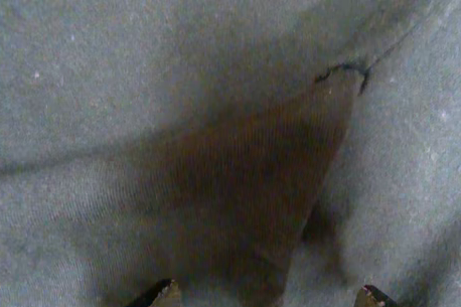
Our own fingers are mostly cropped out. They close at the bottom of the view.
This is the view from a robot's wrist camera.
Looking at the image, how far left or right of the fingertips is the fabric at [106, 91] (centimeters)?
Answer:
left 4.7 cm
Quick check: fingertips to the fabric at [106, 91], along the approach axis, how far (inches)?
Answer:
approx. 1.0 in
